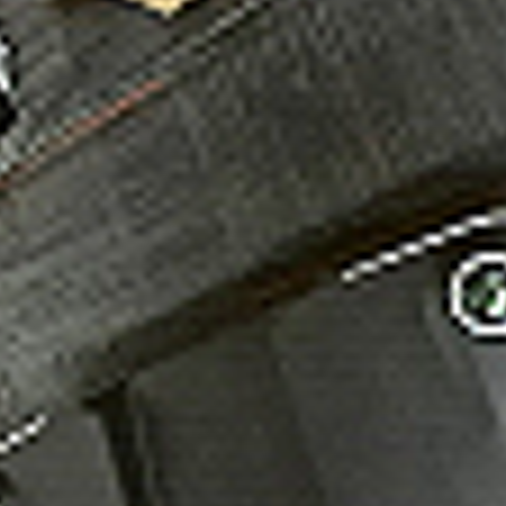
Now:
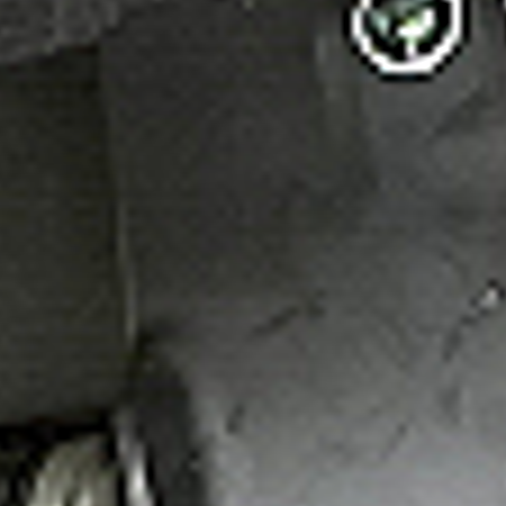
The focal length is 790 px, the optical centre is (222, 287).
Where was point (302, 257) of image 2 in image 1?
[456, 484]
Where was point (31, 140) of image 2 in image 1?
[237, 397]
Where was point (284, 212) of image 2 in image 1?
[434, 450]
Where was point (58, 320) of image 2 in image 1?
out of view
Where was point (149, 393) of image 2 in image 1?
out of view
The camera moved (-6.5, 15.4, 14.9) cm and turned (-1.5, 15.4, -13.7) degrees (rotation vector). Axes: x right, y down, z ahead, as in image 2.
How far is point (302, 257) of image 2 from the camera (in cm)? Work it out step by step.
Same point in image 1: (456, 484)
Lens distortion: small
With the camera's turn undone = (456, 484) rotated by (1.5, -15.4, 13.7) degrees = (190, 479)
Disparity in y = 479 - 257 = 222 px
Pixels from centre = 479 - 287 = 192 px
Depth = (focal length · move down - pixels from centre · move ahead) / disparity = (790 · 15.4 - 192 · 14.9) / 222 = (12166 - 2860.8) / 222 = 9305.2 / 222 = 41.9 cm
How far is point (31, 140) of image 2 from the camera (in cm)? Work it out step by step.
Same point in image 1: (237, 397)
Lens distortion: small
With the camera's turn undone = (237, 397) rotated by (1.5, -15.4, 13.7) degrees = (-3, 354)
Disparity in y = 354 - 140 = 214 px
Pixels from centre = 354 - 287 = 67 px
Depth = (focal length · move down - pixels from centre · move ahead) / disparity = (790 · 15.4 - 67 · 14.9) / 214 = (12166 - 998.3) / 214 = 11167.7 / 214 = 52.2 cm
